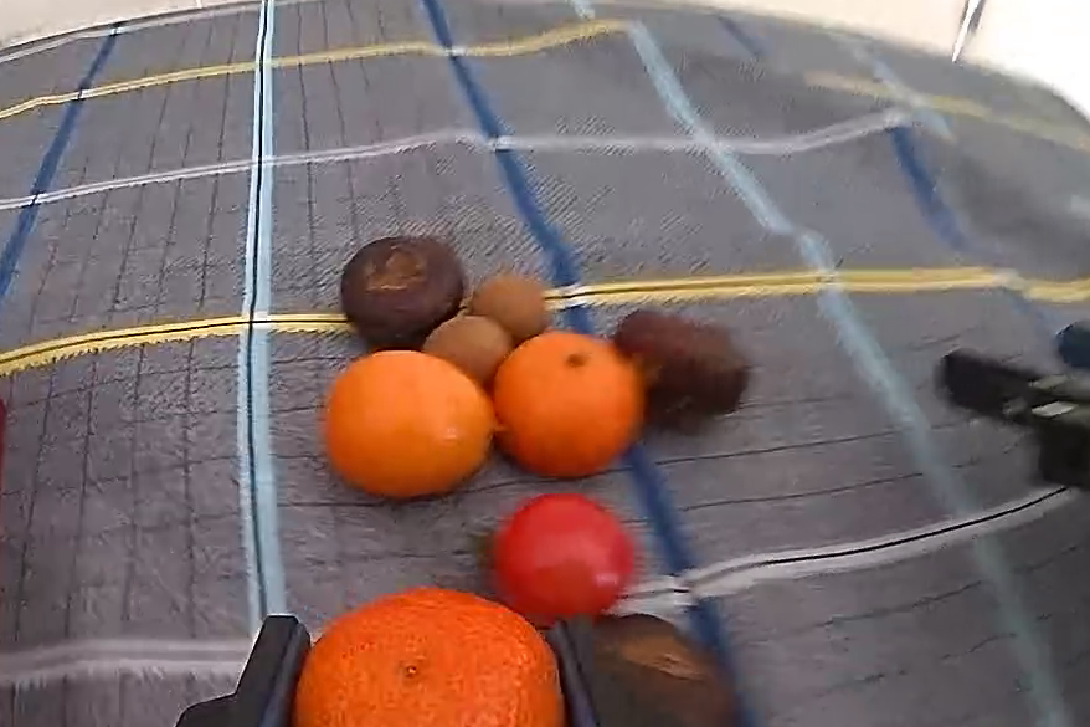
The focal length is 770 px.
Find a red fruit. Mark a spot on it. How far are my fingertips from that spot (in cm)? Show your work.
Where the fingertips would meet: pixel (430, 643), depth ≈ 13.1 cm
Red fruit: pixel (563, 554), depth ≈ 16.0 cm
Forward = object depth − fingertip depth = 16.0 − 13.1 = 2.9 cm
Right of the fingertips ≈ 2.8 cm
Down from the fingertips ≈ -1.1 cm
Total distance = √(forward² + right² + down²) = √(2.9² + 2.8² + (-1.1)²) = 4.2 cm
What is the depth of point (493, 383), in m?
0.197
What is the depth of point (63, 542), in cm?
18.7
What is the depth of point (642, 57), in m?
0.363
